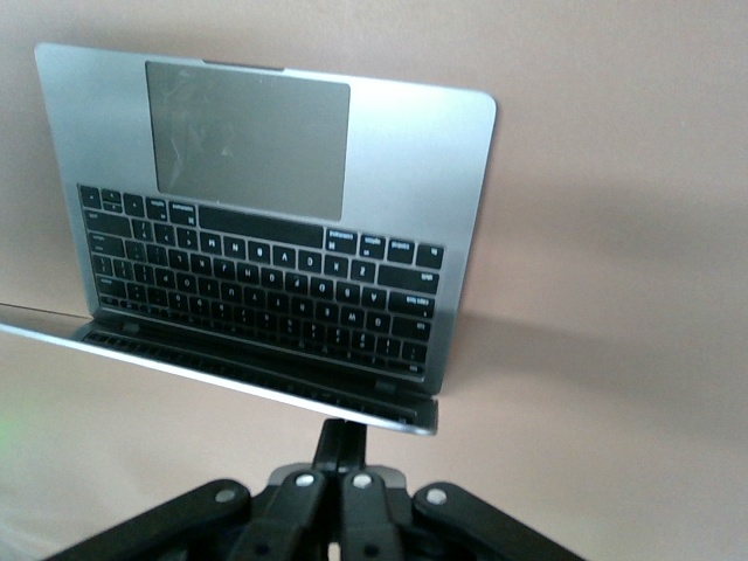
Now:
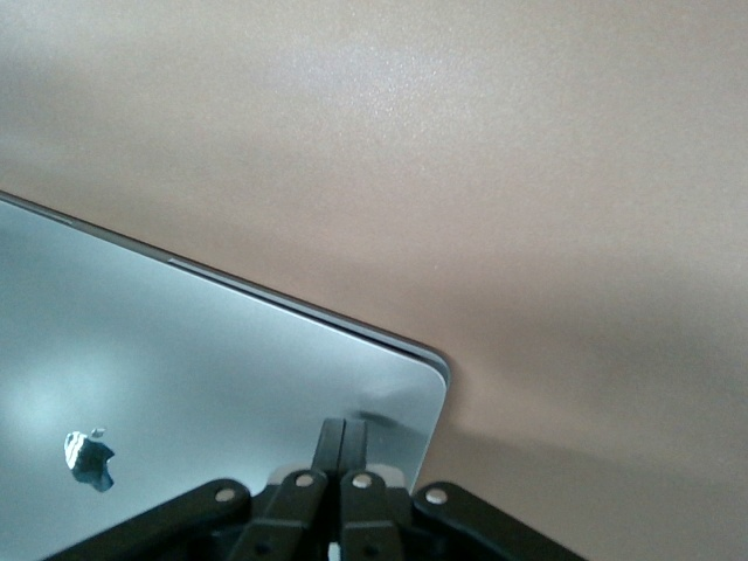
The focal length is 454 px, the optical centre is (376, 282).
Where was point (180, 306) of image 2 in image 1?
[296, 105]
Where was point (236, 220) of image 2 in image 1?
[326, 30]
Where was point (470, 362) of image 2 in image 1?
[507, 96]
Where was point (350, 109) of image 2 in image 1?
out of view
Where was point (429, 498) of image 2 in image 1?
on the gripper
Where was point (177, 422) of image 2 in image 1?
[306, 195]
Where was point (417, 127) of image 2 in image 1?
out of view
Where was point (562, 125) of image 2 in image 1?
out of view
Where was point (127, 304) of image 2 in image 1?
[256, 114]
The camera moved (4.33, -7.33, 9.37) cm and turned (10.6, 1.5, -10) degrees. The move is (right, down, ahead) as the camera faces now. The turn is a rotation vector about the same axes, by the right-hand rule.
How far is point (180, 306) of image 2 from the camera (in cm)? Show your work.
Same point in image 1: (296, 105)
Lens distortion: small
With the camera's turn undone = (296, 105) rotated by (-10.6, -1.5, 10) degrees = (312, 184)
Parallax in x = 312 - 180 = 132 px
Pixels from centre = 312 - 376 = -64 px
Depth = (focal length · move right - pixels from centre · move ahead) / parallax = (454 · 4.33 - (-64) · 9.37) / 132 = (1965.82 - (-599.68)) / 132 = 2565.5 / 132 = 19.4 cm
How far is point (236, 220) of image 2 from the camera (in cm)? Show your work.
Same point in image 1: (326, 30)
Lens distortion: small
With the camera's turn undone = (326, 30) rotated by (-10.6, -1.5, 10) degrees = (353, 125)
Parallax in x = 353 - 236 = 117 px
Pixels from centre = 353 - 376 = -23 px
Depth = (focal length · move right - pixels from centre · move ahead) / parallax = (454 · 4.33 - (-23) · 9.37) / 117 = (1965.82 - (-215.51)) / 117 = 2181.33 / 117 = 18.6 cm
